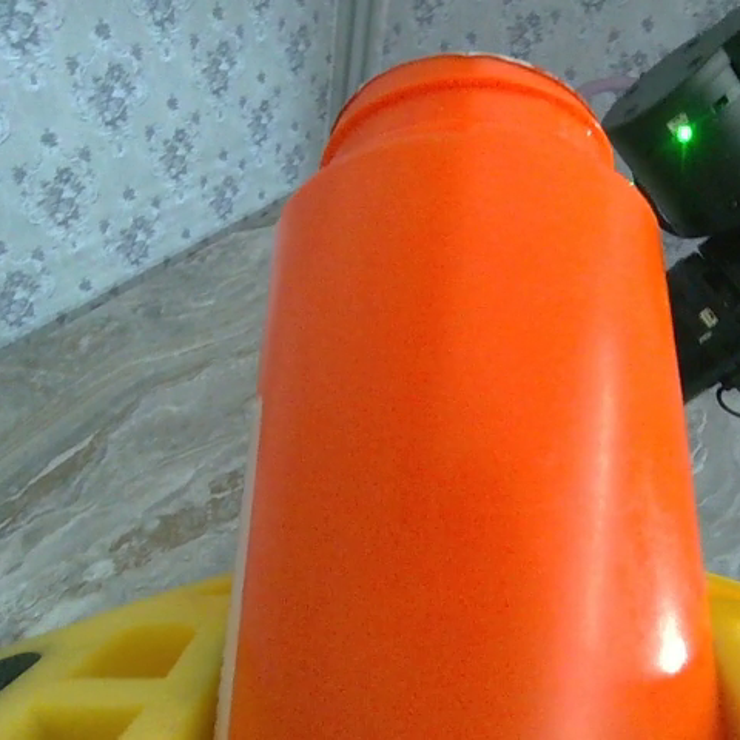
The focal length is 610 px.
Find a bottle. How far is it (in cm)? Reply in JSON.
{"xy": [469, 401], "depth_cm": 5.6}
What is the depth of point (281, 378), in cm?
6.4
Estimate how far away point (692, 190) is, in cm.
23.0
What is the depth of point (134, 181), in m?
0.518
